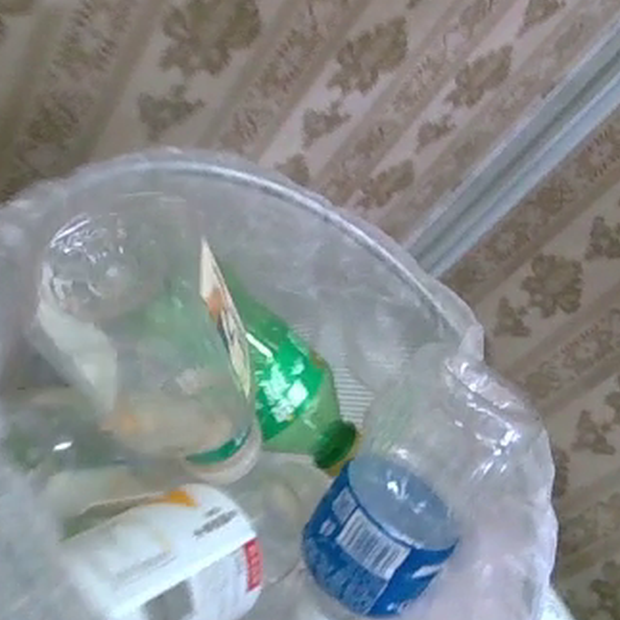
In this image, is the blue-labelled bottle near (x=446, y=429) narrower than 130 mm? (Y/N)
Y.
Estimate the distance between the camera and the bumpy green bottle near (x=298, y=396).
That's 383 mm.
How far off is the blue label from whoever took this picture?
It's about 331 mm away.
